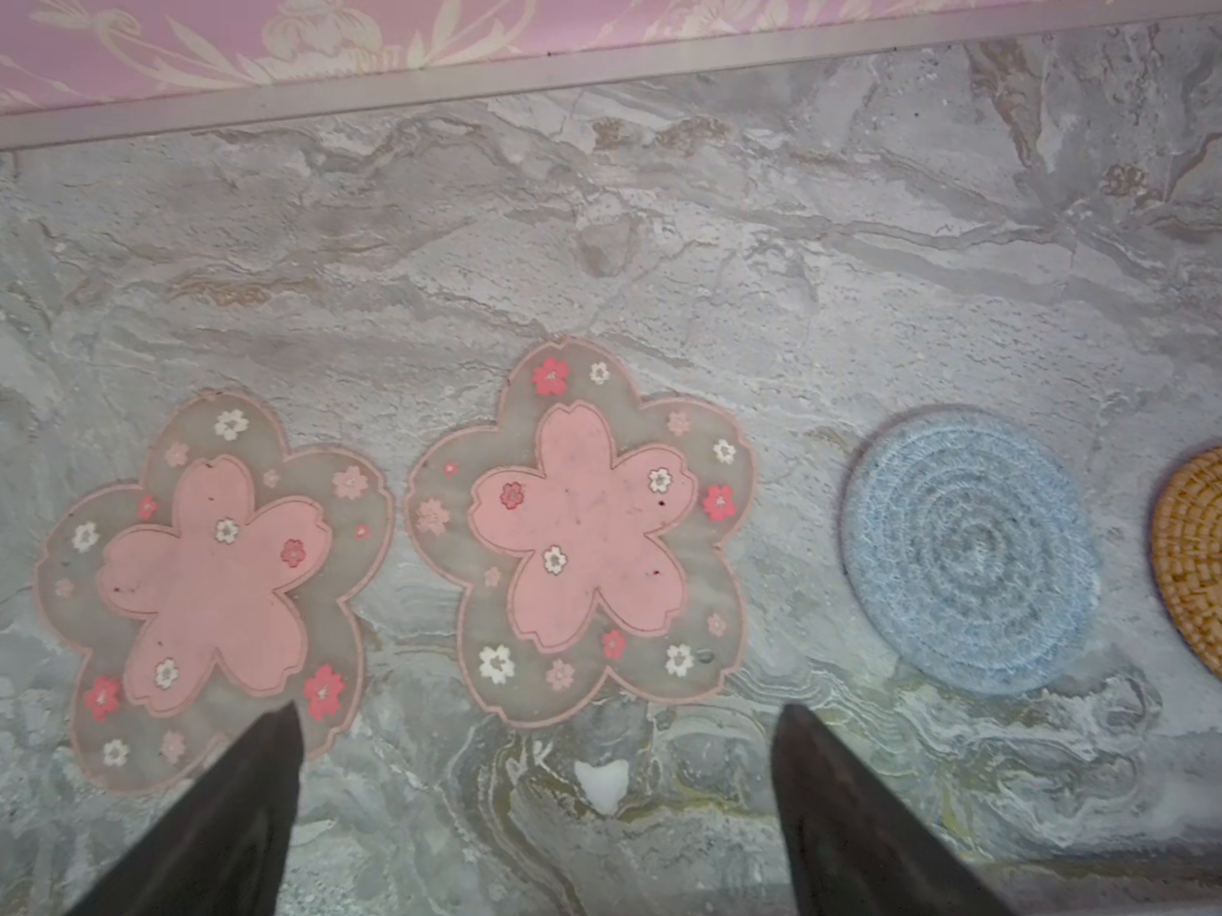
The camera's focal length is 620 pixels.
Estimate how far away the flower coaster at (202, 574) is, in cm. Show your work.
Physical size ~ 14.7 cm
Edges: (46, 619), (387, 547)
Apparent size = sqrt((387 - 46)**2 + (619 - 547)**2) = 349 px
Distance = focal length * physical size / apparent size = 620 * 14.7 / 349 = 26.1 cm
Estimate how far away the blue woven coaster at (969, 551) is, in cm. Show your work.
Physical size ~ 10.3 cm
Edges: (852, 584), (1086, 523)
Apparent size = sqrt((1086 - 852)**2 + (584 - 523)**2) = 242 px
Distance = focal length * physical size / apparent size = 620 * 10.3 / 242 = 26.4 cm
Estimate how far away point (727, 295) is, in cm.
30.0
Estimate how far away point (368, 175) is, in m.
0.326
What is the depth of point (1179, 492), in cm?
26.4
